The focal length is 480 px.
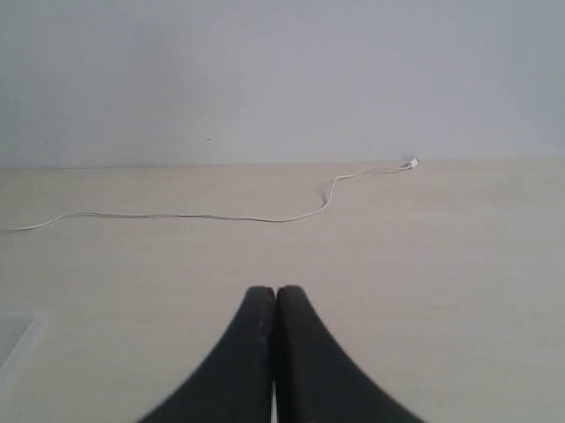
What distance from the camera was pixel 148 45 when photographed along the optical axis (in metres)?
0.65

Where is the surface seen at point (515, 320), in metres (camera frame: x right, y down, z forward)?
(0.196, 0.091, 0.418)

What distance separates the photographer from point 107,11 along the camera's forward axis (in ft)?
2.06

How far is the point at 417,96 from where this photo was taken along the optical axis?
2.178 feet

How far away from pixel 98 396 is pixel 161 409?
0.33 m

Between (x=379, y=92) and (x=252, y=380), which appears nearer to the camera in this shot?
(x=252, y=380)

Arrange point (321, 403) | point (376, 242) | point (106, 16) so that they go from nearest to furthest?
point (321, 403)
point (376, 242)
point (106, 16)

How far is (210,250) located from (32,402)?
21.9 centimetres

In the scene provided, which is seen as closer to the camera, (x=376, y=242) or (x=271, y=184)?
(x=376, y=242)

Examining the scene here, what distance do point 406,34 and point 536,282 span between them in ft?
1.14

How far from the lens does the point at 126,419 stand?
343 mm

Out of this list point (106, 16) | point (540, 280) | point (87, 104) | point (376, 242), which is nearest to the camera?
point (540, 280)

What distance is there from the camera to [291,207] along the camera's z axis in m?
0.60

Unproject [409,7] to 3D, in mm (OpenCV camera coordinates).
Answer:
(161, -260, 606)

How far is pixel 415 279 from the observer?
0.47m

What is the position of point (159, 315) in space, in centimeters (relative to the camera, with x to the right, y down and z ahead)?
(-11.0, 9.3, 43.5)

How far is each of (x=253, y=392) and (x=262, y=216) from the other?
0.51 metres

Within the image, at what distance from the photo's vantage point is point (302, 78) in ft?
2.16

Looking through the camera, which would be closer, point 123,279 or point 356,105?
point 123,279

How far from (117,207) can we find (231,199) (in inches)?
5.81

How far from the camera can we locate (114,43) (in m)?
0.65

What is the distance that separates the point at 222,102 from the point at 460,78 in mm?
327

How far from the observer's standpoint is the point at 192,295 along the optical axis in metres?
0.46
